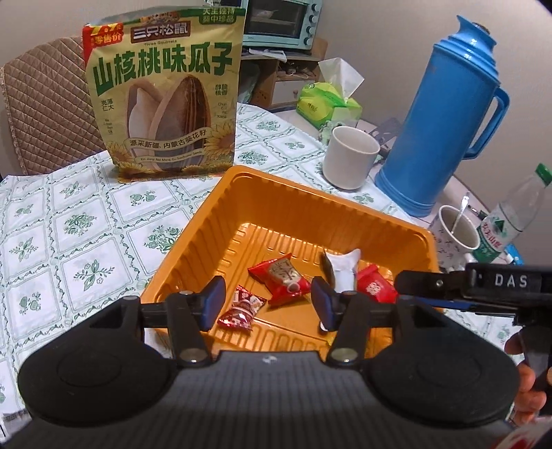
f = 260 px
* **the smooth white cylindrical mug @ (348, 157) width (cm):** 7.9
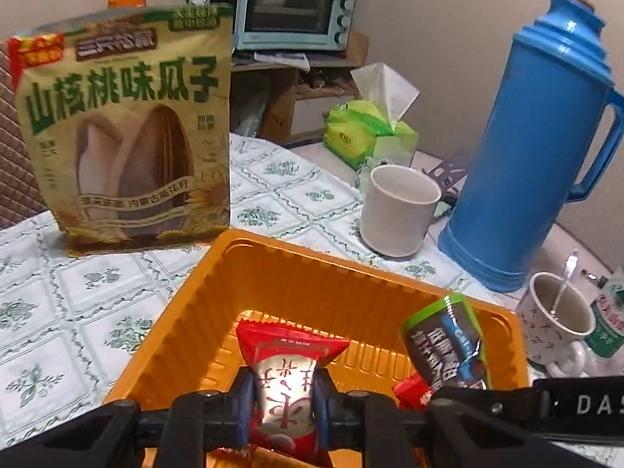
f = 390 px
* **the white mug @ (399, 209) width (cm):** 7.9
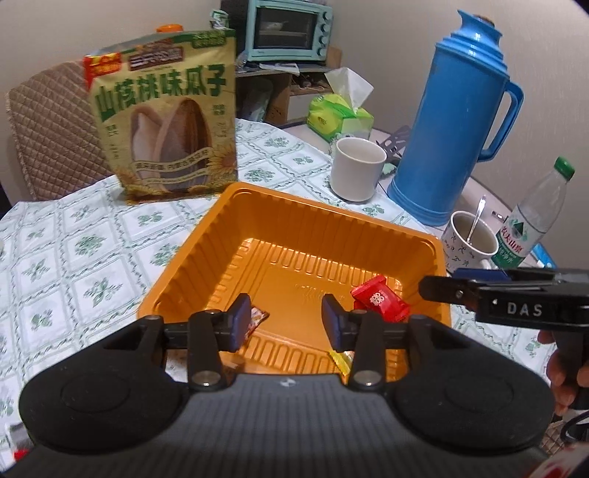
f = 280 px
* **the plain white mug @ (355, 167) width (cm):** 8.1
